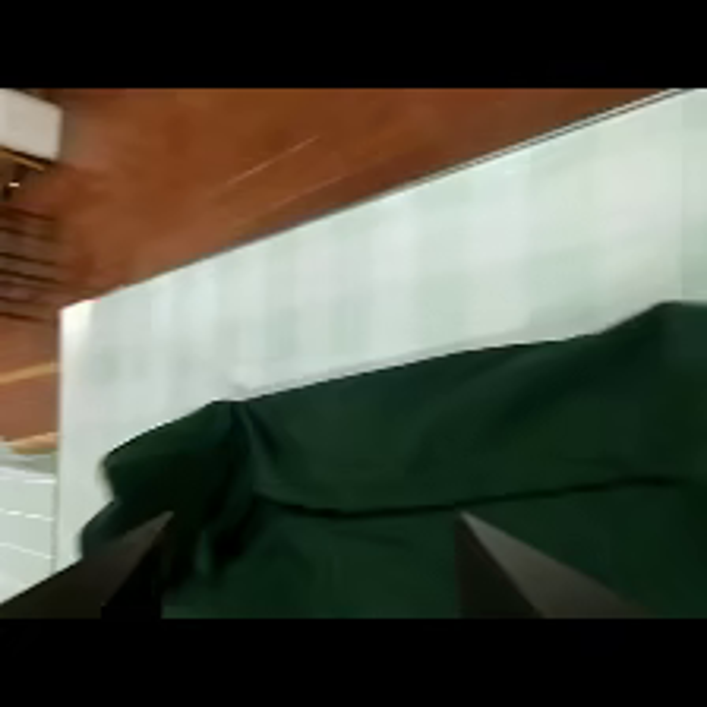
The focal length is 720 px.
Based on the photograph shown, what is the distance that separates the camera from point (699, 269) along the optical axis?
0.31 meters

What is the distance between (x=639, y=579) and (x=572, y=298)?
0.442ft

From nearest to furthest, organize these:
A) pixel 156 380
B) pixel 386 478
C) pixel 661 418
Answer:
pixel 661 418 → pixel 386 478 → pixel 156 380

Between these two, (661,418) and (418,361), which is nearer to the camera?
(661,418)

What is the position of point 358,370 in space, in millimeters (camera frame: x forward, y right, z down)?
(474, 34, -14)

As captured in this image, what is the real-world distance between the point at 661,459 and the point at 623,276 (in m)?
0.09

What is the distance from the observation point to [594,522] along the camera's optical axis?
330 mm

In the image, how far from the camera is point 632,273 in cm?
33.4

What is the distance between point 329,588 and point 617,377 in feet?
0.70

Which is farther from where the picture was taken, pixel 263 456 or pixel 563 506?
pixel 263 456

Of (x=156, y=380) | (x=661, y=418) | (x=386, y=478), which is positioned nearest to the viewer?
(x=661, y=418)

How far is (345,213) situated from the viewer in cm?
50.0

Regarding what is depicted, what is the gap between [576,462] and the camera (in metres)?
0.34

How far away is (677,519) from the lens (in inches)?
12.08

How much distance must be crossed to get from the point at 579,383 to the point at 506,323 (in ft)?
0.19

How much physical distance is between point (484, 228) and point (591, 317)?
0.285 ft

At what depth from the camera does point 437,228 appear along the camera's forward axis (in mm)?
432

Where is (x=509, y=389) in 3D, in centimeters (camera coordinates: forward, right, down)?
(36.6, 10.3, -0.2)

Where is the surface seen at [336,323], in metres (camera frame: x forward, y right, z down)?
(0.497, 0.020, -0.048)

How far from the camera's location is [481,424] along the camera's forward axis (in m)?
0.38

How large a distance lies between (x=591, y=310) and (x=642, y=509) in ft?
0.32

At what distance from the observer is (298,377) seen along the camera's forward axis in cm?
52.6

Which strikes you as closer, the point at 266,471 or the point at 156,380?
the point at 266,471
